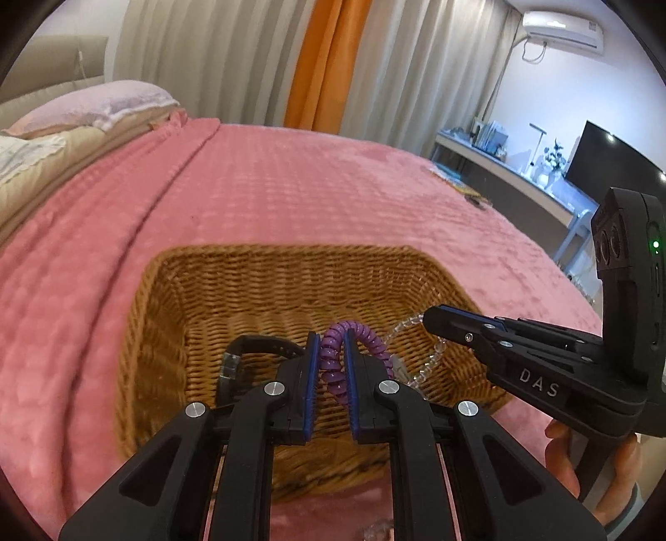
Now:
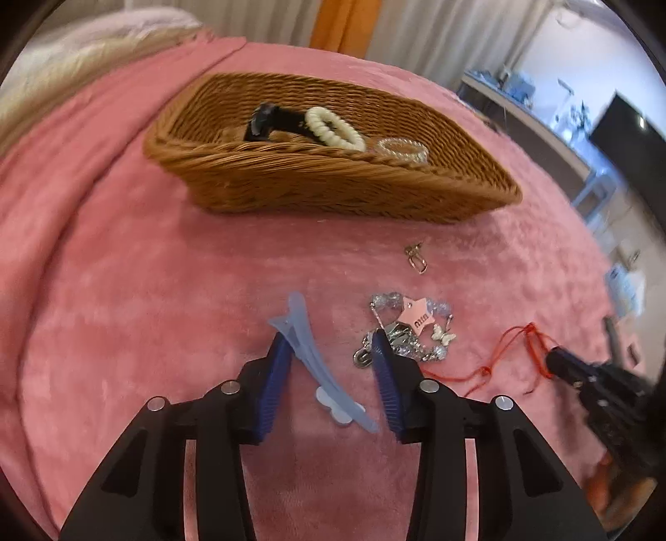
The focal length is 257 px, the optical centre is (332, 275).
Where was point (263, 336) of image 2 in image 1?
out of view
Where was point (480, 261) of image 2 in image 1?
hidden
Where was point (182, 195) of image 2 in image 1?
hidden
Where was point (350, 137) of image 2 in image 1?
hidden
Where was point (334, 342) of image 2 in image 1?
out of view
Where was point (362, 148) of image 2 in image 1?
hidden
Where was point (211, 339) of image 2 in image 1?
out of view
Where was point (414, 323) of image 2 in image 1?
out of view
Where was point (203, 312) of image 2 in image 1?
out of view
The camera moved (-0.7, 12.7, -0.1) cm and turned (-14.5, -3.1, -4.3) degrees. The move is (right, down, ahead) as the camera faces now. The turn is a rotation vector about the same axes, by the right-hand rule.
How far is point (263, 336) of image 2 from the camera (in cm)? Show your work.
Same point in image 1: out of view, so can't triangulate
Estimated depth ≈ 11.6 cm
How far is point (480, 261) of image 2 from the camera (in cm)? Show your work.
Same point in image 1: hidden, so can't triangulate
Estimated depth ≈ 19.1 cm
